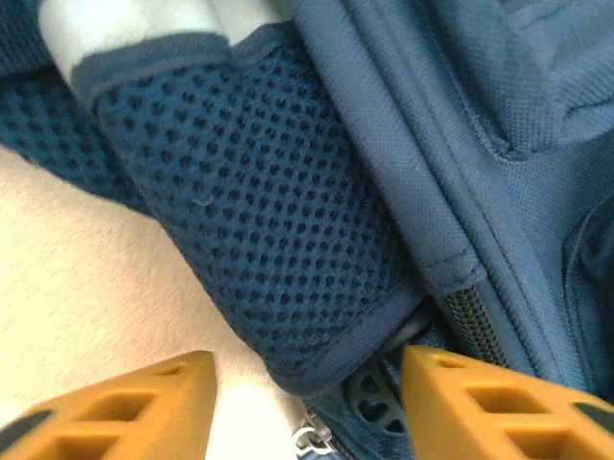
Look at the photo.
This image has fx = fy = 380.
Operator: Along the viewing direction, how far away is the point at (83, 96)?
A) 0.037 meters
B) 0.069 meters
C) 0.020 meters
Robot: B
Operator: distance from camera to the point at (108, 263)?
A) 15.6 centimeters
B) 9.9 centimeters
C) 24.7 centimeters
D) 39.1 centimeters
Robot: B
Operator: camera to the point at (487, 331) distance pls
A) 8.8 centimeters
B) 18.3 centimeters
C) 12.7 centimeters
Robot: A
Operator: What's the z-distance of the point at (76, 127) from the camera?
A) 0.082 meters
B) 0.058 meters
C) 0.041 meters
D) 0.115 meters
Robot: A
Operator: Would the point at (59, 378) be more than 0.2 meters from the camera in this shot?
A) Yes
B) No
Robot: B
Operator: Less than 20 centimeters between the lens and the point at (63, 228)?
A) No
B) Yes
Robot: B
